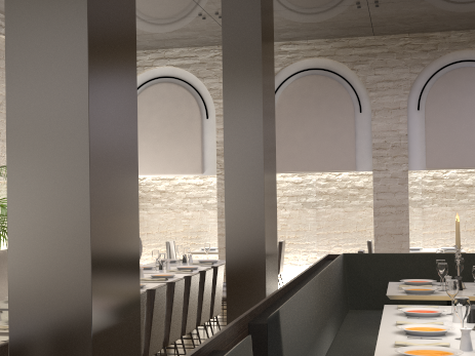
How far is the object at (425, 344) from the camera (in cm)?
477.1
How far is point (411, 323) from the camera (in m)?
5.546
